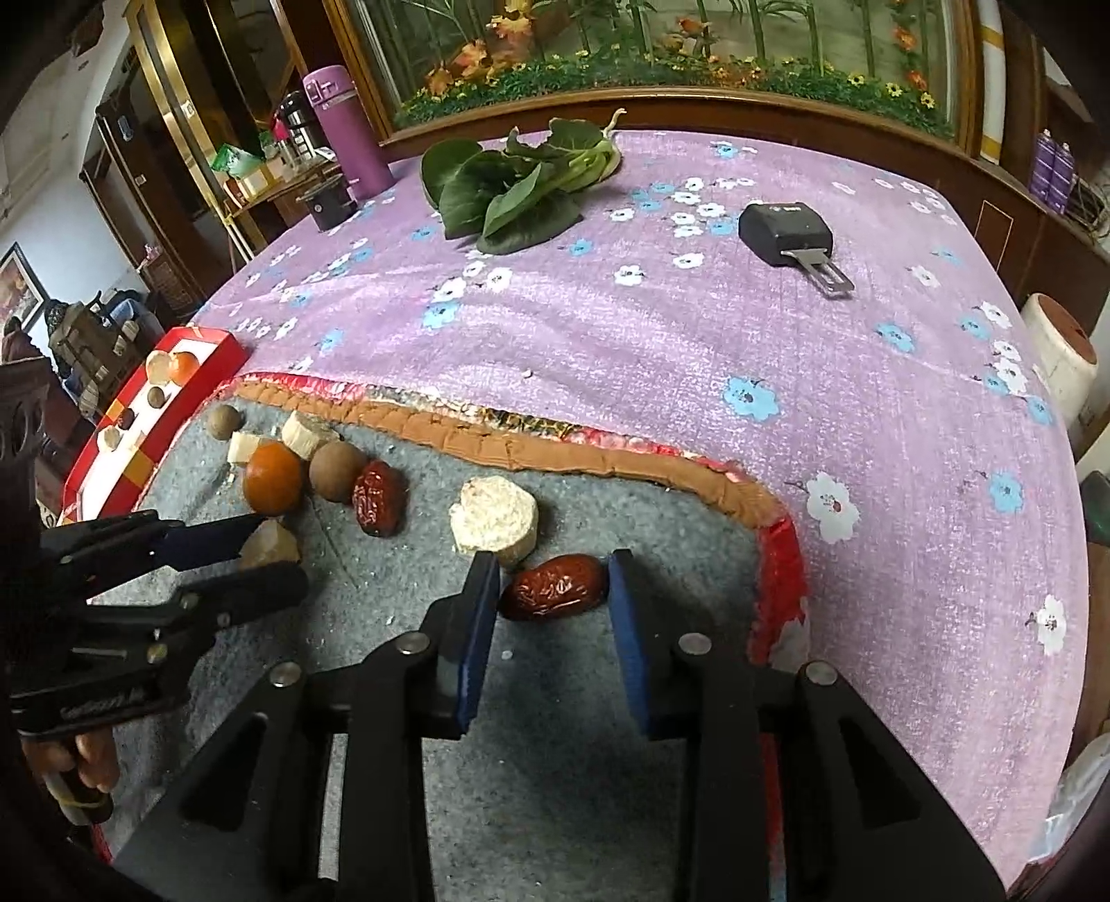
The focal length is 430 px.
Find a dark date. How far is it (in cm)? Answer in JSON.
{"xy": [572, 583], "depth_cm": 11.6}
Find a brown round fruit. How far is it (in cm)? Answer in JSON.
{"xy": [337, 465], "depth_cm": 15.1}
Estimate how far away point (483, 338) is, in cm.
21.1
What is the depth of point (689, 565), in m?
0.12
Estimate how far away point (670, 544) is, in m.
0.12
